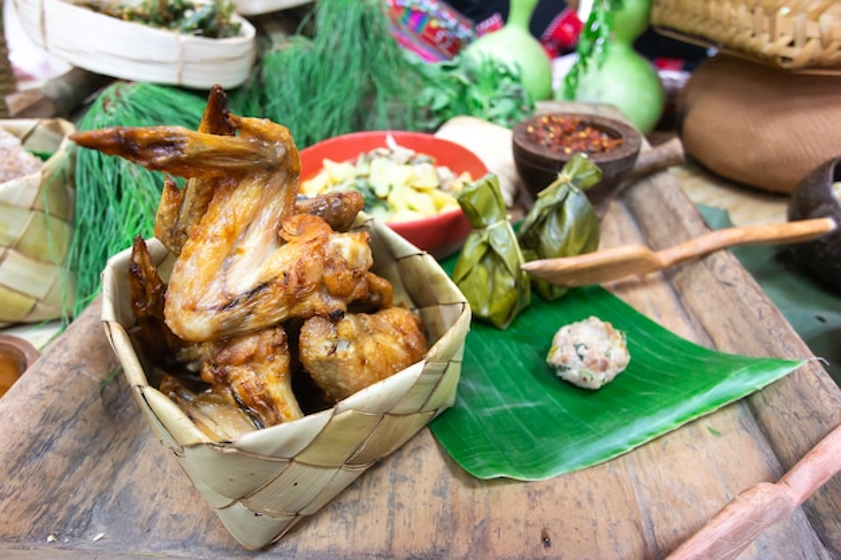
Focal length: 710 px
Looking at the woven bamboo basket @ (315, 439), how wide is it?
Around 12.5 cm across.

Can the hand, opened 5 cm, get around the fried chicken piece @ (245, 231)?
no

